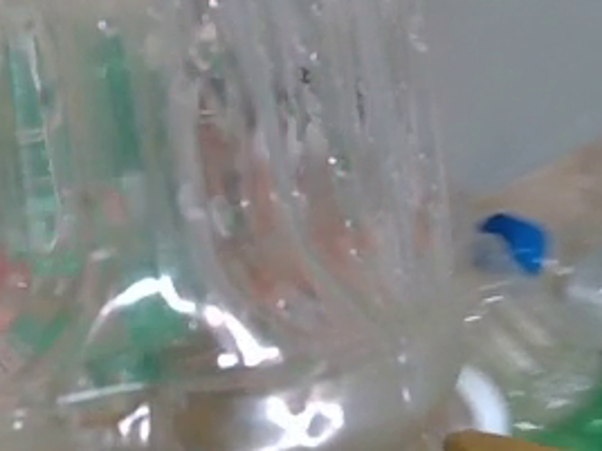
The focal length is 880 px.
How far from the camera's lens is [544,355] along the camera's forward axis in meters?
0.38

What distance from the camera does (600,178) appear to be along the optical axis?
0.53 meters

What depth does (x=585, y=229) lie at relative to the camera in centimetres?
50.5

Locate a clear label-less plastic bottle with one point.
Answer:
[57, 137]

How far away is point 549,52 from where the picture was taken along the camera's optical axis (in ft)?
1.09

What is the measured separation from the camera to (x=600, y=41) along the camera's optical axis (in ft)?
1.07

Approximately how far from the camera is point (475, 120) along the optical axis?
1.238 feet

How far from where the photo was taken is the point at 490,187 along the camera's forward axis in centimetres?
43.4

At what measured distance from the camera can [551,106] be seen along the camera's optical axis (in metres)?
0.37

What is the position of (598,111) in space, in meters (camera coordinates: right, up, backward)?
(0.120, 0.047, -0.374)
